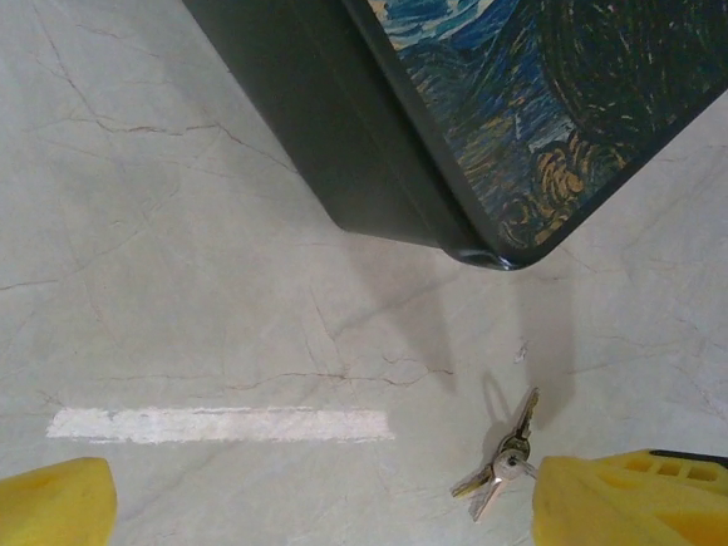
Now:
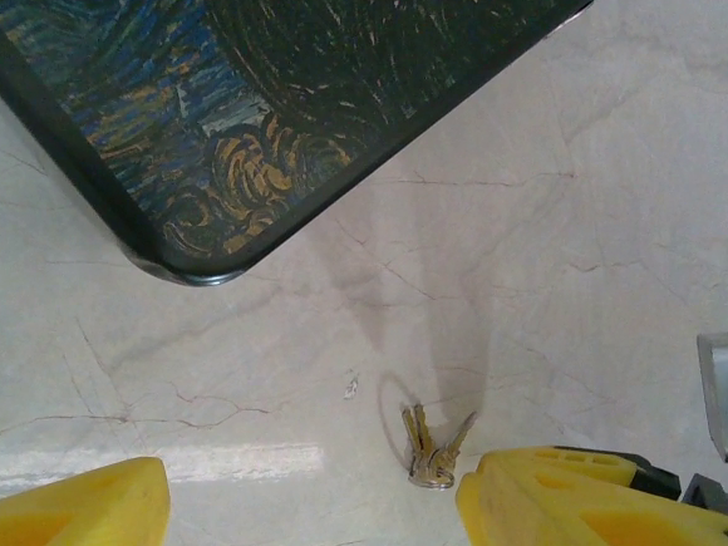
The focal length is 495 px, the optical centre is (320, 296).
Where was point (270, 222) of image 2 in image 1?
[566, 219]
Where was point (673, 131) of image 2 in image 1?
out of view
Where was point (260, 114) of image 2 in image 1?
[567, 132]
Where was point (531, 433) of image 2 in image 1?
[677, 400]
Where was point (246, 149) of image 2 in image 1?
[555, 161]
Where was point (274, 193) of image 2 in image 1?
[570, 195]
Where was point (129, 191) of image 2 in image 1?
[480, 199]
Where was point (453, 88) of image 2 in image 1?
[707, 93]
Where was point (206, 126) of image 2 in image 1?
[531, 144]
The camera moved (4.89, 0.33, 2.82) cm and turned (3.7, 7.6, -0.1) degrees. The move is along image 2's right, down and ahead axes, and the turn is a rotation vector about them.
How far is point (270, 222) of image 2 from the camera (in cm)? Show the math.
Match in image 1: (566, 219)
Lens distortion: small
Corrected for the turn = (566, 219) rotated by (-3.7, -7.6, 0.1) degrees = (487, 255)
Parallax in x = 487 − 270 = 217 px
Pixels from centre = 487 − 320 = 167 px
Depth = (focal length × move right − pixels from centre × move ahead) ÷ parallax = (495 × 4.89 − 167 × 2.82) ÷ 217 = (2420.55 − 470.94) ÷ 217 = 1949.61 ÷ 217 = 9.0 cm
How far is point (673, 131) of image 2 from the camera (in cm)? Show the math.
Match in image 1: out of view, so can't triangulate
Estimated depth ≈ 29.0 cm
